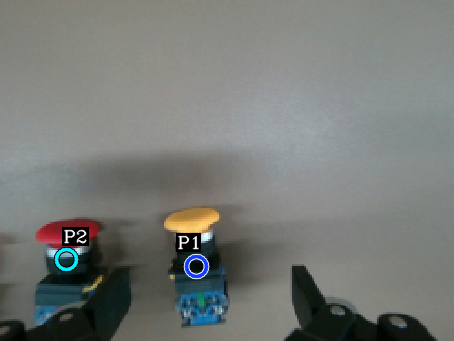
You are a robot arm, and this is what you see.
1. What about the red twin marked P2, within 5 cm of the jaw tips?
no
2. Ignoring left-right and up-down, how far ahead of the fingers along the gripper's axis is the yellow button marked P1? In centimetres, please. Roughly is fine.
3 cm
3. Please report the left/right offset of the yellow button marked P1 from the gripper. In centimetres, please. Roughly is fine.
1 cm to the left
